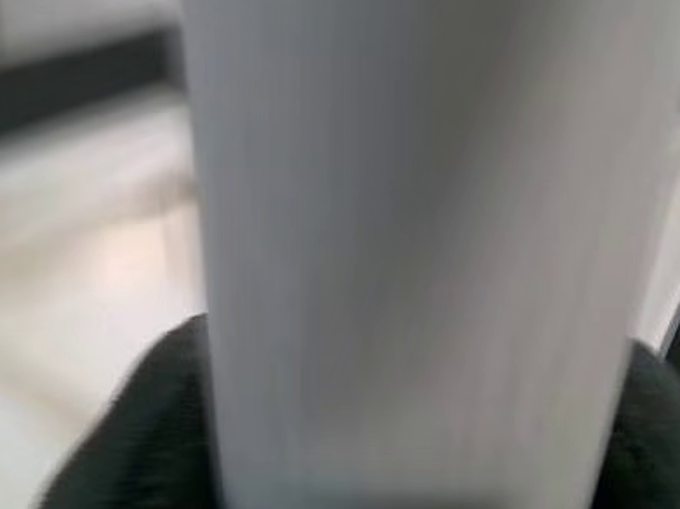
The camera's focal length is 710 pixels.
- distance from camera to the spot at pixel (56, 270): 318 mm
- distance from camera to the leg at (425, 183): 52 mm
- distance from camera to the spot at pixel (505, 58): 49 mm
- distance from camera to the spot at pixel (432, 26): 48 mm
